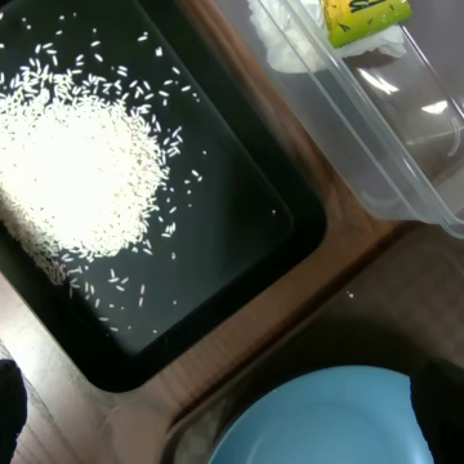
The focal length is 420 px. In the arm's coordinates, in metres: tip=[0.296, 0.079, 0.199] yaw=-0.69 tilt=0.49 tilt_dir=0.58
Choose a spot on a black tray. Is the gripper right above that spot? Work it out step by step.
Black tray: pixel (251, 224)
Where the gripper would land: (169, 283)
Gap right in the image ≈ 0.061 m
Gap up in the image ≈ 0.042 m
Image right, in the arm's axes = (cos(yaw), sin(yaw)) = (cos(-0.69), sin(-0.69)) = (0.771, -0.637)
Image up, in the arm's axes = (-sin(yaw), cos(yaw)) = (0.637, 0.771)
Move = gap right × image right + gap up × image up = 0.061 × (0.771, -0.637) + 0.042 × (0.637, 0.771) = (0.074, -0.006) m
Goal = tip + move = (0.296, 0.079) + (0.074, -0.006) = (0.370, 0.073) m
Length of the move = √(0.074² + (-0.006)²) = 0.074 m
Lined up (within 0.02 m)? 0.074 ≥ 0.02, so no
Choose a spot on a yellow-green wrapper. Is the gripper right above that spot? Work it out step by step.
Yellow-green wrapper: pixel (357, 18)
Where the gripper would land: (169, 283)
Gap right in the image ≈ 0.122 m
Gap up in the image ≈ 0.181 m
Image right, in the arm's axes = (cos(yaw), sin(yaw)) = (cos(-0.69), sin(-0.69)) = (0.771, -0.637)
Image up, in the arm's axes = (-sin(yaw), cos(yaw)) = (0.637, 0.771)
Move = gap right × image right + gap up × image up = 0.122 × (0.771, -0.637) + 0.181 × (0.637, 0.771) = (0.209, 0.062) m
Goal = tip + move = (0.296, 0.079) + (0.209, 0.062) = (0.505, 0.141) m
Length of the move = √(0.209² + 0.062²) = 0.218 m
Lined up (within 0.02 m)? 0.218 ≥ 0.02, so no
